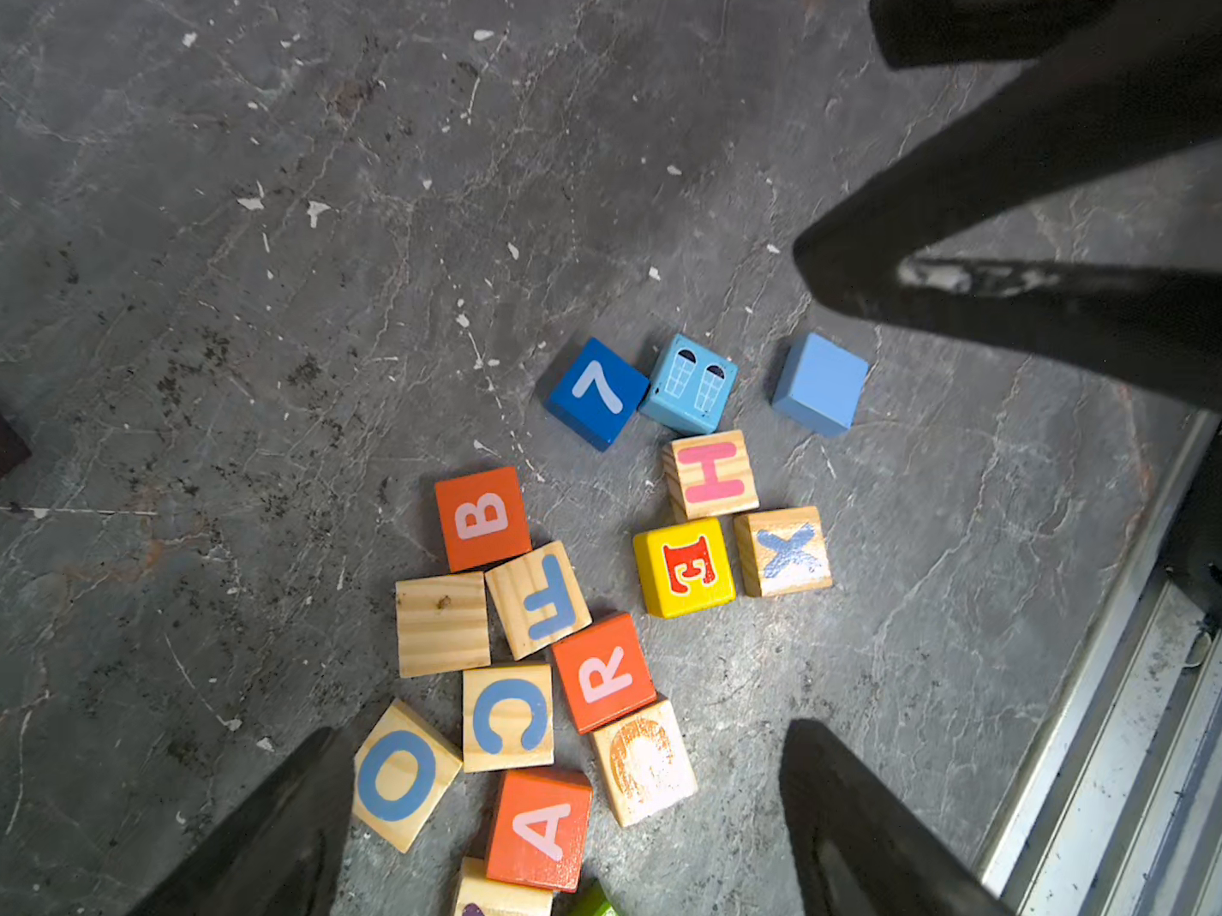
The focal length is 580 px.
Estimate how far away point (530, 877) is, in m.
0.181
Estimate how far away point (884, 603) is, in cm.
23.6
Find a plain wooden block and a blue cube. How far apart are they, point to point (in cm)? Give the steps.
Plain wooden block: pixel (441, 609), depth ≈ 19.5 cm
Blue cube: pixel (823, 378), depth ≈ 23.7 cm
Offset in the image plane ≈ 16.7 cm
Depth offset = 23.7 - 19.5 = 4.2 cm
Straight-line distance = √(offset in the image plane² + depth offset²) = √(16.7² + 4.2²) = 17.2 cm
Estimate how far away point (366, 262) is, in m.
0.231
